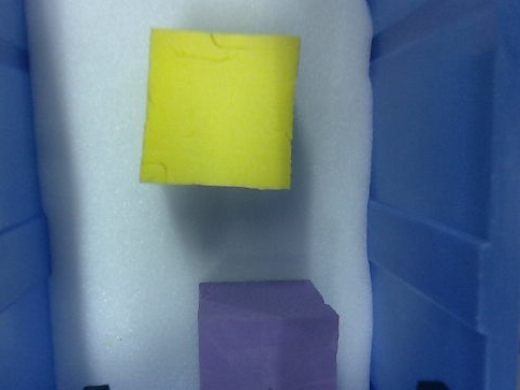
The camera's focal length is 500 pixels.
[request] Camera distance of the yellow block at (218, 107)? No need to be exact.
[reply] 19 cm
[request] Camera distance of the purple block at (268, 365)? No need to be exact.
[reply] 21 cm
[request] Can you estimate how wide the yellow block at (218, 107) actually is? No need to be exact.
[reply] 6 cm
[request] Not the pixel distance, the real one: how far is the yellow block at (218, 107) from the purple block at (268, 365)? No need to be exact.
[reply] 11 cm
